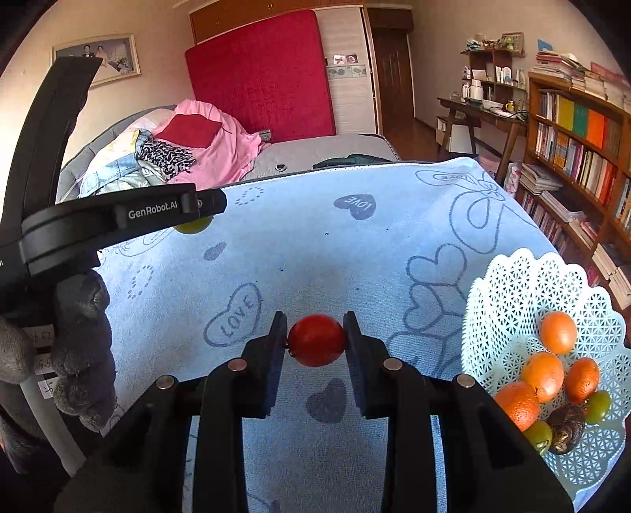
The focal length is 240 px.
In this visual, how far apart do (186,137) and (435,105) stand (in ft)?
12.49

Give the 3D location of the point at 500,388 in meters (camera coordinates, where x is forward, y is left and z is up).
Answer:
(0.123, -0.144, -0.099)

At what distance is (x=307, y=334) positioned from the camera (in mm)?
109

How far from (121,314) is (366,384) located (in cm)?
33.9

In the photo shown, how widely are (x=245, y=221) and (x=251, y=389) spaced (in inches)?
13.03

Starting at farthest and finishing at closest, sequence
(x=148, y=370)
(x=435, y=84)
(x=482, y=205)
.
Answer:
(x=435, y=84)
(x=482, y=205)
(x=148, y=370)

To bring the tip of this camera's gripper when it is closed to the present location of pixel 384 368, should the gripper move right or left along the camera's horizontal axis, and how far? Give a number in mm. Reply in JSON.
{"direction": "right", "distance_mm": 23}

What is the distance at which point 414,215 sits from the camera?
1.012ft

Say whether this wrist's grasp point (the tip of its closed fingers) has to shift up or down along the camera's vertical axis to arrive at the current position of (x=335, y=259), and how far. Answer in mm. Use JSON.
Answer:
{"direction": "up", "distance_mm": 36}

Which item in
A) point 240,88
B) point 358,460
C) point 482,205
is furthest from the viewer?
point 240,88

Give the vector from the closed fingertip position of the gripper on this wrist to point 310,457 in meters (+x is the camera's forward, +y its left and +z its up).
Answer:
(0.001, 0.003, -0.105)

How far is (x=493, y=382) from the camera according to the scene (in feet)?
0.42

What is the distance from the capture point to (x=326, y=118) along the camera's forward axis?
8.612 feet

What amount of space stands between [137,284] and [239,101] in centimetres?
310.4

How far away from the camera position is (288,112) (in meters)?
2.59

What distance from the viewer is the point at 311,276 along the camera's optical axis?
0.865 ft

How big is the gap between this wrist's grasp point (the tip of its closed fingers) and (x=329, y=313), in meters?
0.10

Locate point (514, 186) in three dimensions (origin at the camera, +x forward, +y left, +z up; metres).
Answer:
(1.257, -1.476, 0.529)

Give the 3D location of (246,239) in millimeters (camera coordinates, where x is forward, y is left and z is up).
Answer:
(333, 93, 27)

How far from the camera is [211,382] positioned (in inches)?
2.56

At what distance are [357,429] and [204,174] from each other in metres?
1.39

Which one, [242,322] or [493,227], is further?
[493,227]

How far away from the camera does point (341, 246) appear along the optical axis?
0.29m

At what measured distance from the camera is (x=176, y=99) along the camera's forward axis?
2.16 m

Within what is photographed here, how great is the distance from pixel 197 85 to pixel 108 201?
3641mm

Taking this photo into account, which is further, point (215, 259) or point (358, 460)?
point (215, 259)

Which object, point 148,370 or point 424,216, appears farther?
point 424,216
